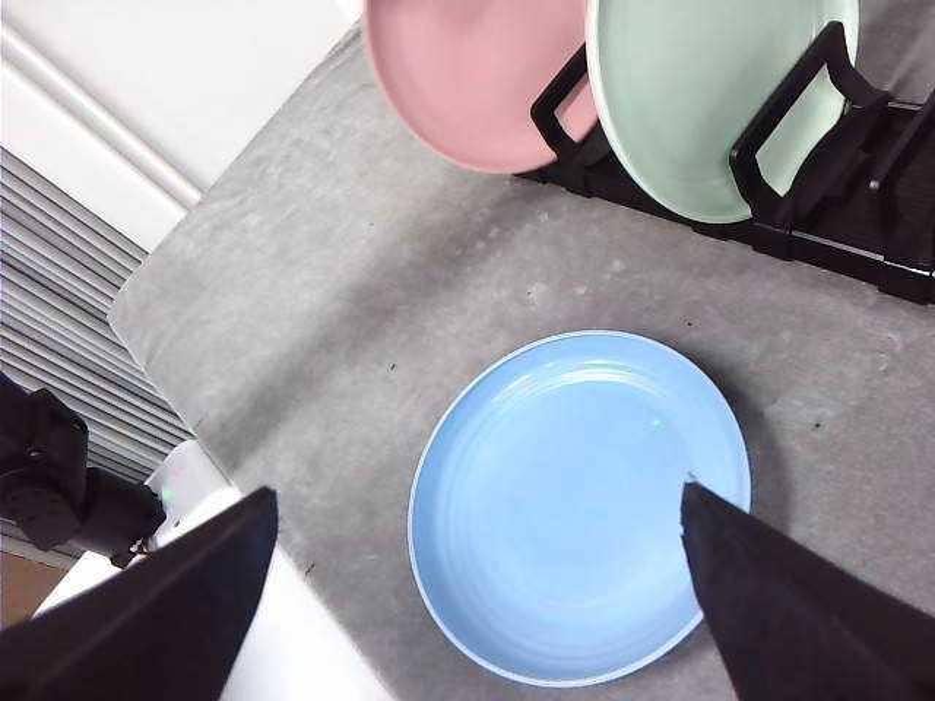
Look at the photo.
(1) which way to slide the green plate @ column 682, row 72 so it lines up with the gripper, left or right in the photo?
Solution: left
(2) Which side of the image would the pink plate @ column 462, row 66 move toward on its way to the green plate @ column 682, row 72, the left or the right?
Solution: right
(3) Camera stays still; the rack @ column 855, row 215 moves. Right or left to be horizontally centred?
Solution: left
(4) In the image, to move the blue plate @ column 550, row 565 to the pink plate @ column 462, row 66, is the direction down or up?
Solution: up
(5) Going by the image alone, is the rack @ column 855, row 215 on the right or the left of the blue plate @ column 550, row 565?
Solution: right
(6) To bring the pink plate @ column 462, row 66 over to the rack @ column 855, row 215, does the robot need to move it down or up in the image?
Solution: down
